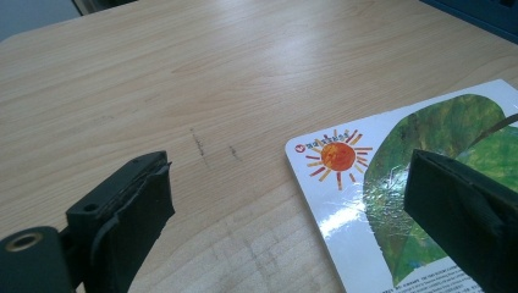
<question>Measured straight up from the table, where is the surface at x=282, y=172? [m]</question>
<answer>approximately 0.00 m</answer>
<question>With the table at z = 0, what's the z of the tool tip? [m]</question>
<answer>approximately 0.06 m</answer>
